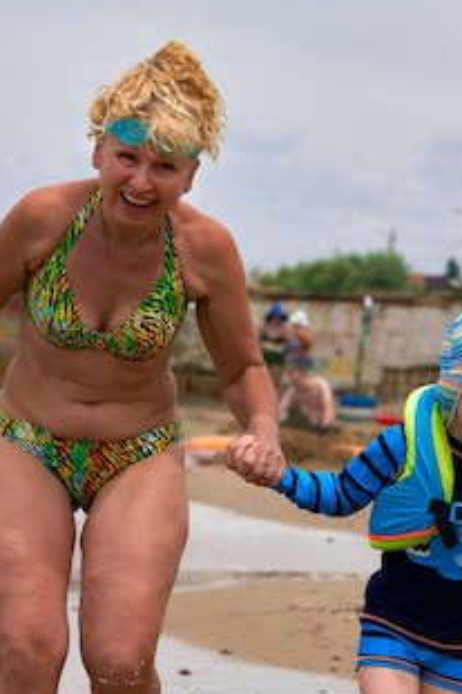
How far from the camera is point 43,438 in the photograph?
504 cm

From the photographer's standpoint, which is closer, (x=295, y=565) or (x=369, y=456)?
(x=369, y=456)

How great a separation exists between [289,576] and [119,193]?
648 cm

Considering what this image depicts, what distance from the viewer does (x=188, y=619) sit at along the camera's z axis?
930cm

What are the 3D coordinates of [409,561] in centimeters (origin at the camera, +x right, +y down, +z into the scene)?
(41, 49, 489)

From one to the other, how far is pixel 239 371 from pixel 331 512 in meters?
0.63

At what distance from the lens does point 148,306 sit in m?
5.06

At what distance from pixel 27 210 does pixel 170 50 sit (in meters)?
0.52

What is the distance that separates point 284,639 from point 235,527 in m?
5.25

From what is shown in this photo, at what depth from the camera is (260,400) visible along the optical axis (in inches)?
207

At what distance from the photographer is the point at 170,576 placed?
5027mm

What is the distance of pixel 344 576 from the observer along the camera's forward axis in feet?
36.8

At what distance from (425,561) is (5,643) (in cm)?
97

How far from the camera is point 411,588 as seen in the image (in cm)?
487

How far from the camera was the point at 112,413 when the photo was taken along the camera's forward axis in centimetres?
506

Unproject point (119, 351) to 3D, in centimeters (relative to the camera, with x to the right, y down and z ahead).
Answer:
(-26, 1, 505)

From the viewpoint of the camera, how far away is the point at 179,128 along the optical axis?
4903 mm

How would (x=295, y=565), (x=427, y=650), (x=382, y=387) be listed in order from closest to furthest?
(x=427, y=650) < (x=295, y=565) < (x=382, y=387)

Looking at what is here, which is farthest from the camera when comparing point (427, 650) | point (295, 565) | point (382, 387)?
point (382, 387)

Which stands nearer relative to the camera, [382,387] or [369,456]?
[369,456]

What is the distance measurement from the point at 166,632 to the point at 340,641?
74cm

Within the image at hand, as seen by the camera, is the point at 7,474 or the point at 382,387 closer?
the point at 7,474

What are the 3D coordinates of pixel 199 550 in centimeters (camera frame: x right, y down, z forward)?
(-18, 118, 1251)
